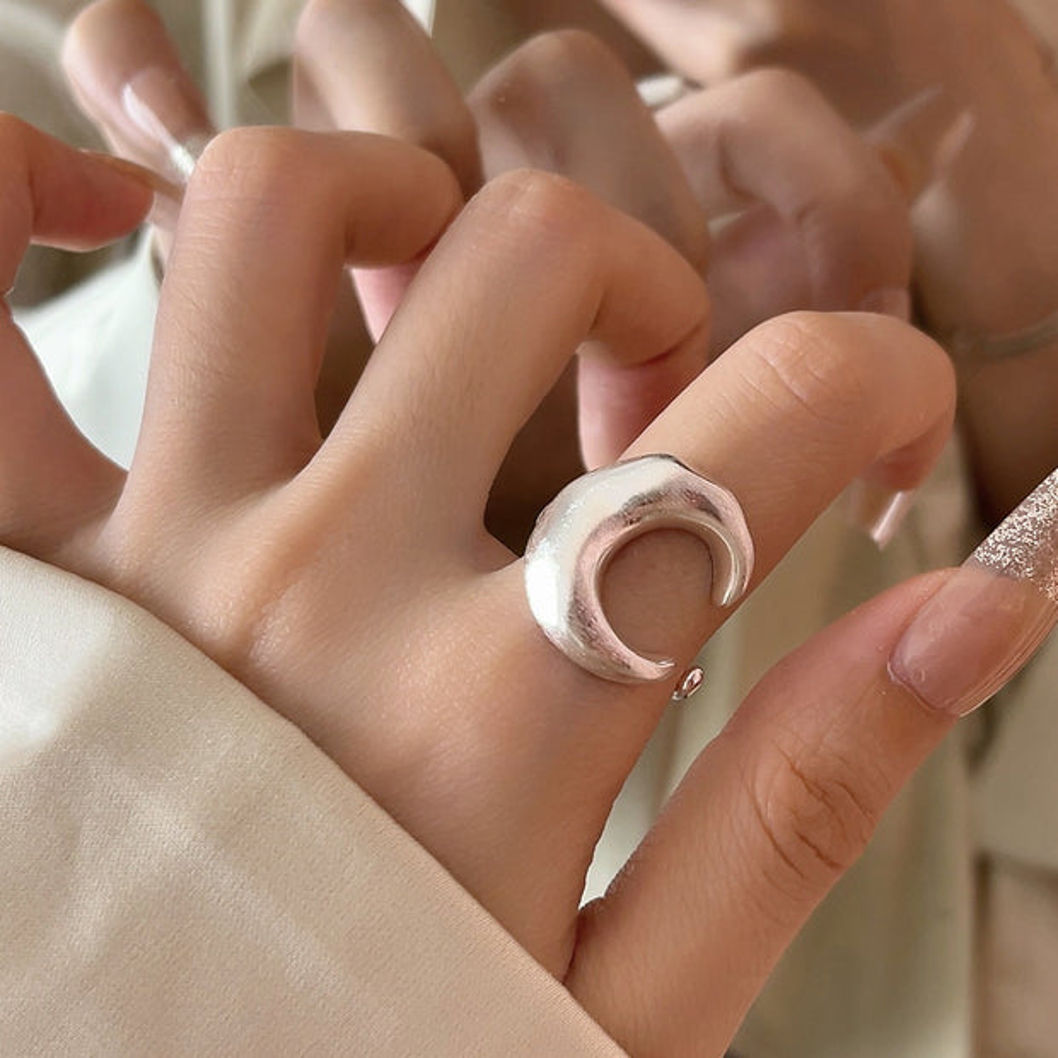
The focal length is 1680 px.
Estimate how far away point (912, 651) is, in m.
0.173
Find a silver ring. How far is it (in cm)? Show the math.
Pixel: (604, 533)
Endpoints: (541, 627), (714, 482)
Size in pixels = sqrt((714 - 541)^2 + (627 - 482)^2) = 226 px
True size: about 2.2 cm
Depth = focal length * true size / size in pixels = 1680 * 2.2 / 226 = 16.4 cm
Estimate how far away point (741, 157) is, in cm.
21.4
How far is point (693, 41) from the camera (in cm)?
20.5
